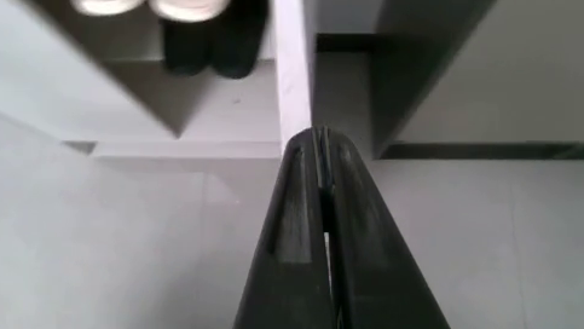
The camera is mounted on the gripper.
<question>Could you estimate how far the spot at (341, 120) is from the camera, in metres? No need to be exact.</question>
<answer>1.04 metres</answer>
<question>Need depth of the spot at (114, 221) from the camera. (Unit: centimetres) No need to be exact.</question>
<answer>98 centimetres</answer>
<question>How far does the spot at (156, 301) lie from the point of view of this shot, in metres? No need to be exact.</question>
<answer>0.95 metres</answer>
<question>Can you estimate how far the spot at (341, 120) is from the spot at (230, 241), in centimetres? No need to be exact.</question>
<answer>42 centimetres</answer>
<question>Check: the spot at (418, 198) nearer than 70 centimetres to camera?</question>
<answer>No</answer>
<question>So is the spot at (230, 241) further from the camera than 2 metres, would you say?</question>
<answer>No</answer>
